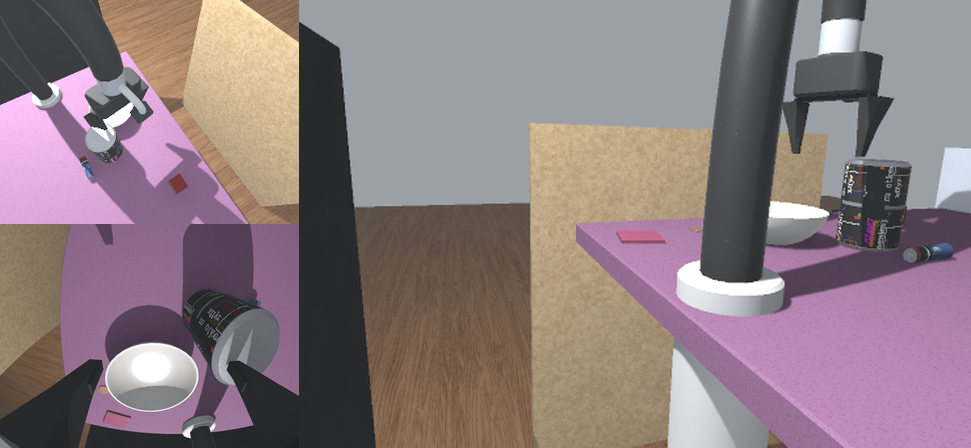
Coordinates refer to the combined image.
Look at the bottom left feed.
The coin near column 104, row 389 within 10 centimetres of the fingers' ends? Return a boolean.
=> False
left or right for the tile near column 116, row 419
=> left
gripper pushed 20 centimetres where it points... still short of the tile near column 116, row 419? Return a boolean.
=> False
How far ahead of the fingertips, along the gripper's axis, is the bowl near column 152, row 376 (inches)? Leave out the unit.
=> 4.3
